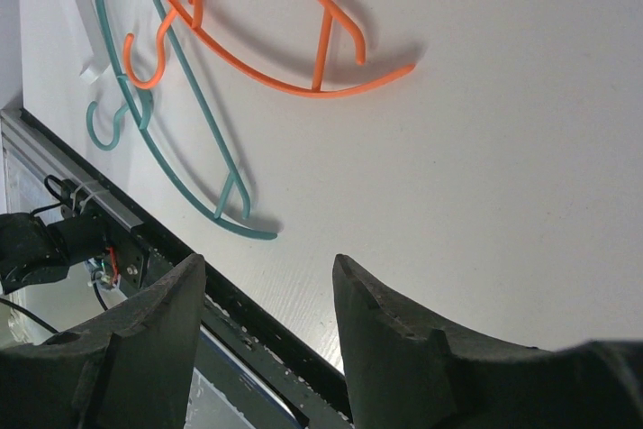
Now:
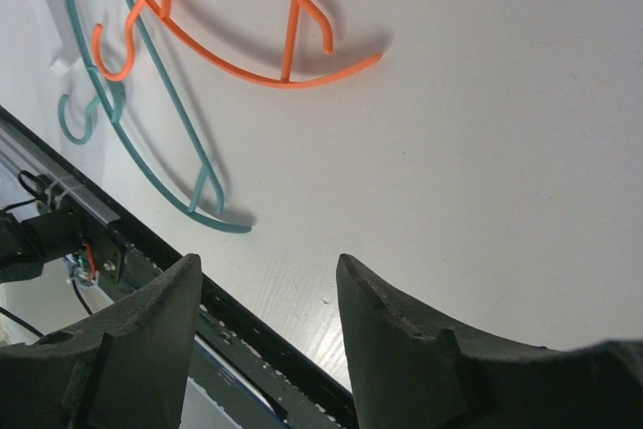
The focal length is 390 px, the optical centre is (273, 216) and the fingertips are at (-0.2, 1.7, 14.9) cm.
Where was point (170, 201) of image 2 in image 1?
[196, 207]
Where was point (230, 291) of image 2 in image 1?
[253, 297]
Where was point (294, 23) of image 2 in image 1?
[326, 34]
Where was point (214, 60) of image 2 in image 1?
[246, 70]
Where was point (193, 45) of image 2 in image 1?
[224, 55]
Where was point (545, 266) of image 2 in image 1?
[580, 276]
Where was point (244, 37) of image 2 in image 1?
[275, 47]
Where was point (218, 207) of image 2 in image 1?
[244, 214]
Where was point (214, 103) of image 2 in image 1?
[243, 111]
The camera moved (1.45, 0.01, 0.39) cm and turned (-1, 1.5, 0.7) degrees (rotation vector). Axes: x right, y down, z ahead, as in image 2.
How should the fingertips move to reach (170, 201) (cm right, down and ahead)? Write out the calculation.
Match in image 1: (196, 207)
Lens distortion: small
Without the rotation = (196, 207) rotated by (1, -1.5, -0.7) degrees = (185, 201)
Parallax in x = 185 - 170 = 15 px
Pixels from centre = 185 - 273 = -88 px
Depth = (focal length * move right - pixels from centre * move ahead) / parallax = (390 * 1.45 - (-88) * 0.39) / 15 = (565.5 - (-34.32)) / 15 = 599.82 / 15 = 40.0 cm
Right of the camera = (x - centre x) * depth / focal length = (170 - 273) * 40.0 / 390 = -10.6 cm
Down from the camera = (y - centre y) * depth / focal length = (201 - 216) * 40.0 / 390 = -1.5 cm
Offset = (right, down, depth) - fingertips = (-10.6, -1.5, 40.0) - (-0.2, 1.7, 14.9) = (-10.4, -3.2, 25.1) cm
Between the fingers? no
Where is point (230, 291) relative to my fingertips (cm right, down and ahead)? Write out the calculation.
Match in image 1: (253, 297)
Lens distortion: small
Without the rotation = (253, 297) rotated by (1, -1.5, -0.7) degrees = (244, 290)
Parallax in x = 244 - 230 = 14 px
Pixels from centre = 244 - 273 = -29 px
Depth = (focal length * move right - pixels from centre * move ahead) / parallax = (390 * 1.45 - (-29) * 0.39) / 14 = (565.5 - (-11.31)) / 14 = 576.81 / 14 = 41.2 cm
Right of the camera = (x - centre x) * depth / focal length = (230 - 273) * 41.2 / 390 = -4.5 cm
Down from the camera = (y - centre y) * depth / focal length = (291 - 216) * 41.2 / 390 = 7.9 cm
Offset = (right, down, depth) - fingertips = (-4.5, 7.9, 41.2) - (-0.2, 1.7, 14.9) = (-4.3, 6.2, 26.3) cm
Between the fingers? no
